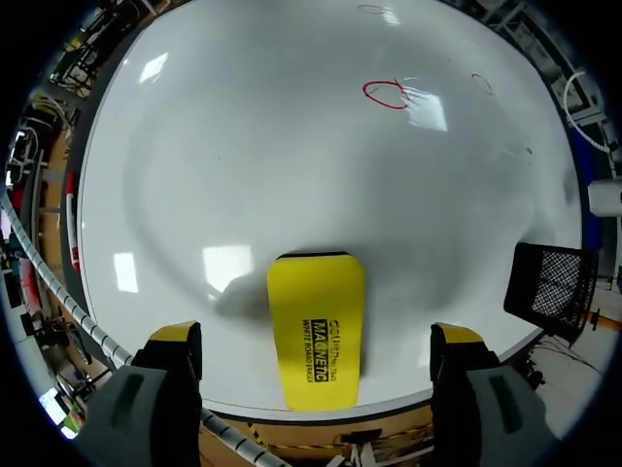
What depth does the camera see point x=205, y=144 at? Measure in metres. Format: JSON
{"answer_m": 0.120}
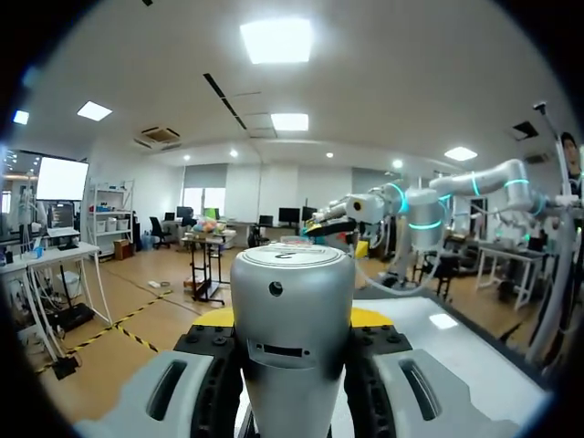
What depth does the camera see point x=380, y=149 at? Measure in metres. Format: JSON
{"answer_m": 3.742}
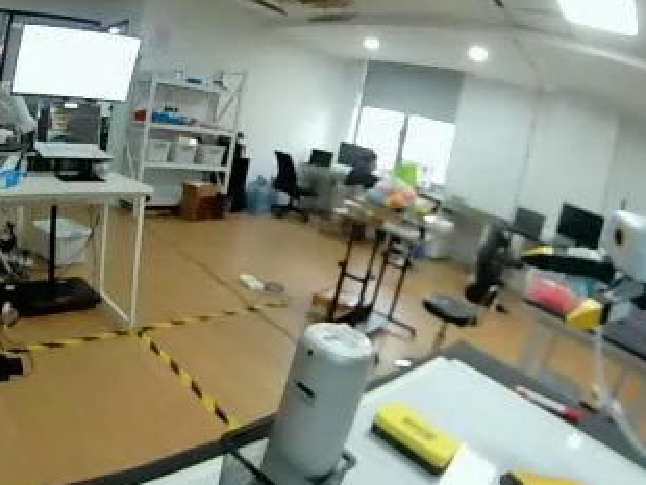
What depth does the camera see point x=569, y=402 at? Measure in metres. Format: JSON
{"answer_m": 0.697}
